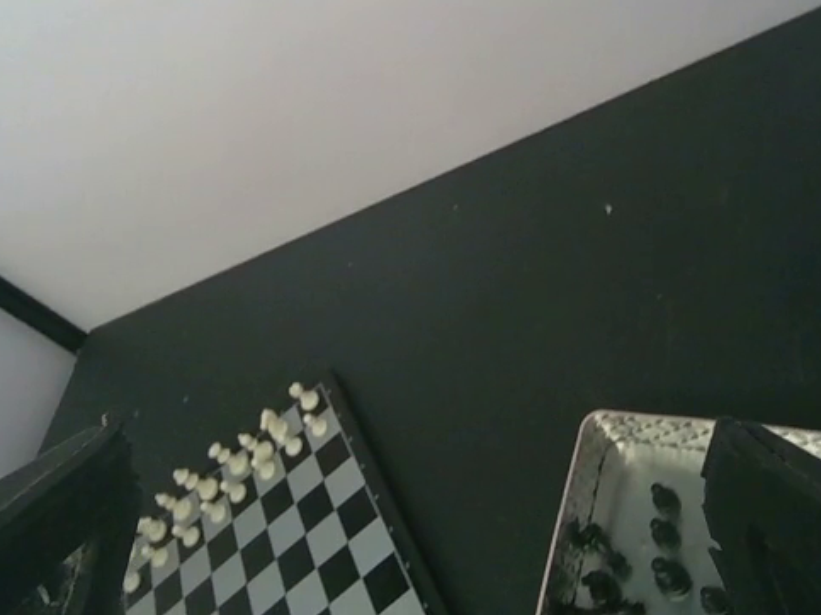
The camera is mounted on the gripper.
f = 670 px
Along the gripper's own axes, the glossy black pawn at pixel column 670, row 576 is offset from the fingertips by 15.2cm to the right, 28.2cm down and 18.9cm forward.
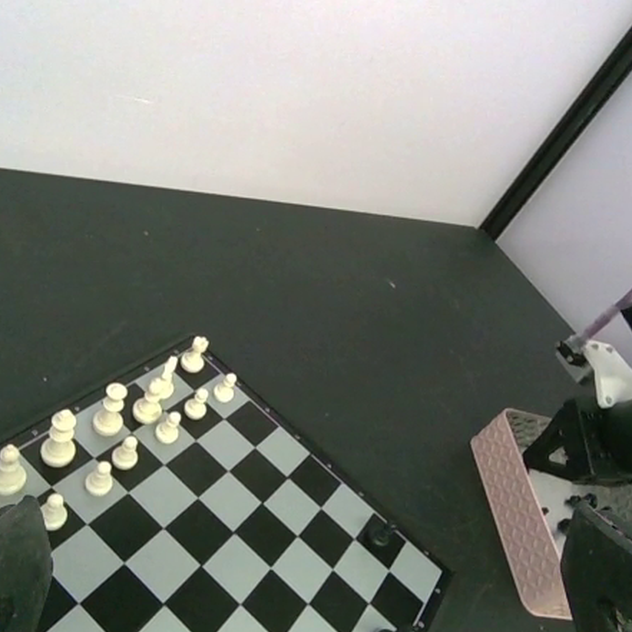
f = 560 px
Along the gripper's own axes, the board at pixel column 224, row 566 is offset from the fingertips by 5.2cm to the left, 19.7cm down and 17.6cm forward.
